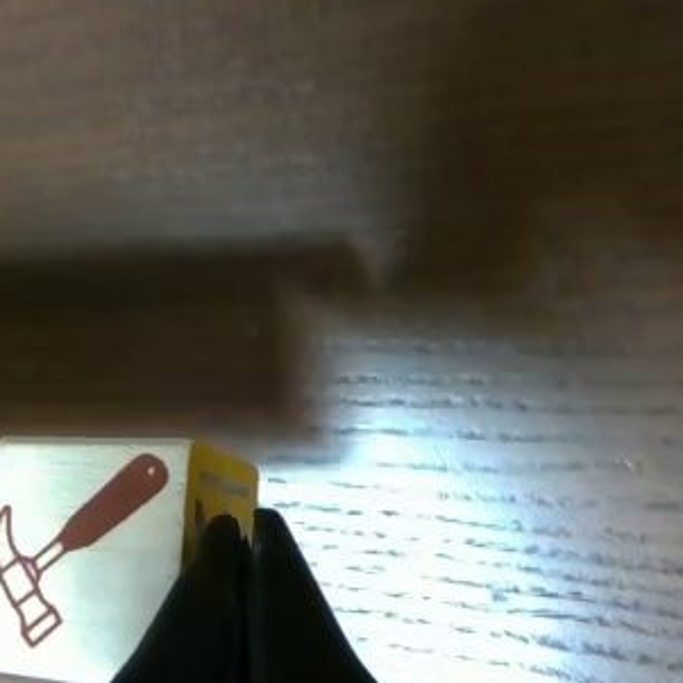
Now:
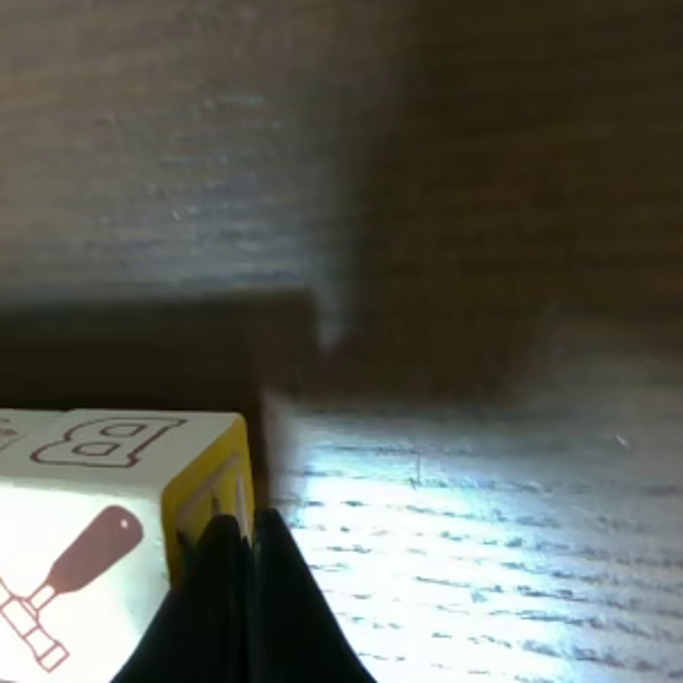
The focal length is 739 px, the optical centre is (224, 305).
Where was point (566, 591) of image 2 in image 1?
[576, 592]
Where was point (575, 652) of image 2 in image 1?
[584, 647]
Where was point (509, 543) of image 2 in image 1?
[526, 550]
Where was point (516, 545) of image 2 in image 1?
[532, 552]
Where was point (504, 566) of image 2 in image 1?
[521, 569]
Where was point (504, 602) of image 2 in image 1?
[521, 601]
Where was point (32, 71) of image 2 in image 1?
[107, 127]
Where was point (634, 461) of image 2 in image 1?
[637, 480]
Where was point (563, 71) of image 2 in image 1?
[578, 143]
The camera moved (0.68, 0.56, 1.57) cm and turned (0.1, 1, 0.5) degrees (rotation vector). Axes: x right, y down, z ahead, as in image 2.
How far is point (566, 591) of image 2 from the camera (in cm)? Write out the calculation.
Same point in image 1: (576, 592)
Lens distortion: small
Corrected for the turn = (576, 592) rotated by (-0.1, -1, -0.5) degrees = (563, 588)
Shift in x = 563 - 566 = -3 px, too small to triangulate
Estimated depth ≈ 10.8 cm
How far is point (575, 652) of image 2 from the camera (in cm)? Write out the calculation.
Same point in image 1: (584, 647)
Lens distortion: small
Corrected for the turn = (584, 647) rotated by (-0.1, -1, -0.5) degrees = (571, 643)
Shift in y = 643 - 652 = -9 px, too small to triangulate
Estimated depth ≈ 10.9 cm
